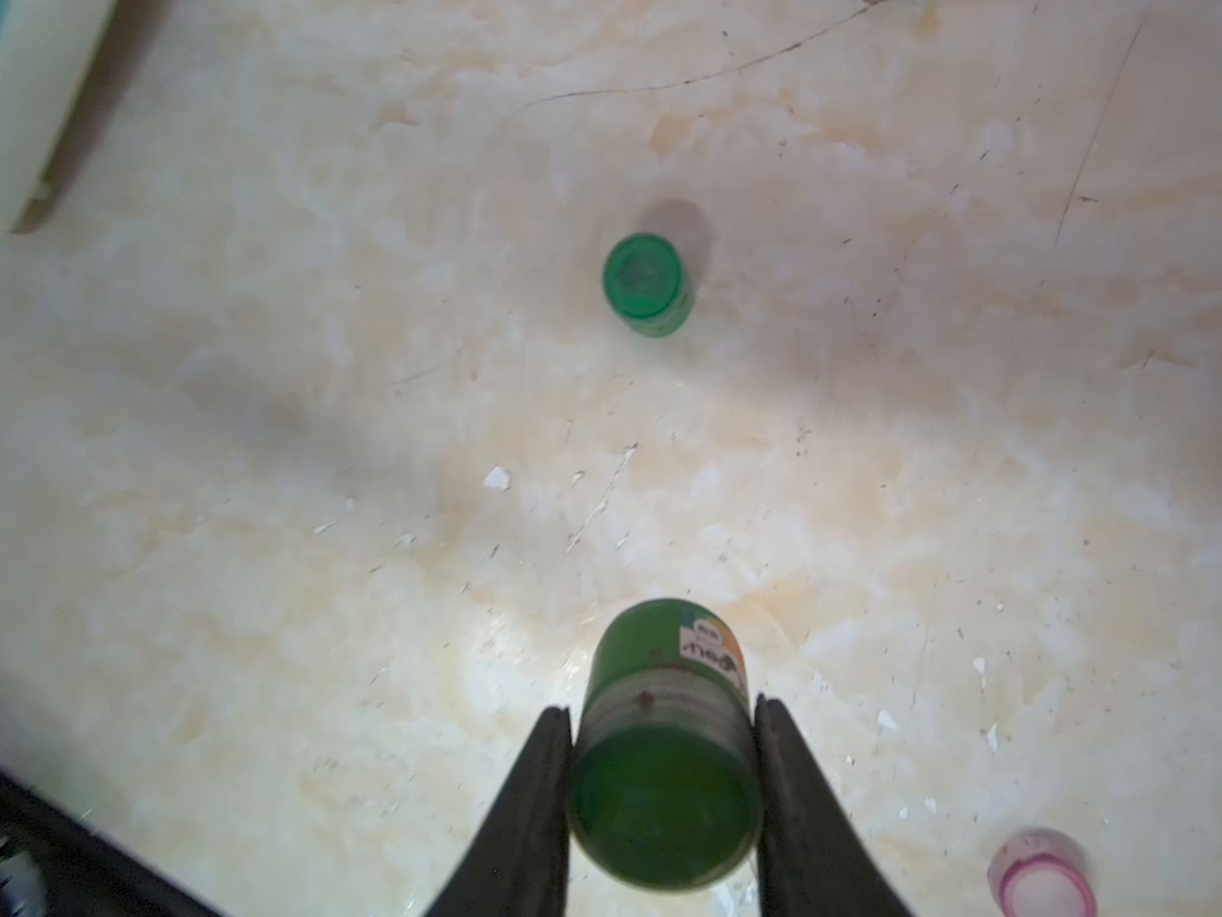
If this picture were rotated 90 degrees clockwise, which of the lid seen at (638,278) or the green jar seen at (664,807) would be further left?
the green jar
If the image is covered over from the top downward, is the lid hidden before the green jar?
yes
